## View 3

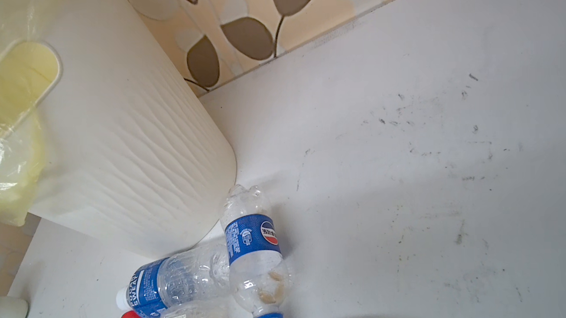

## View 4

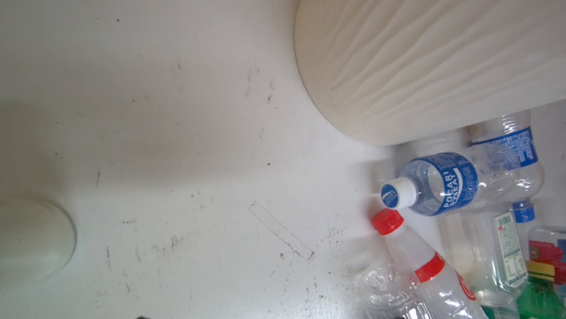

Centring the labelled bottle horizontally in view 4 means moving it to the left.
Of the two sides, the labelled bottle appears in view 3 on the left.
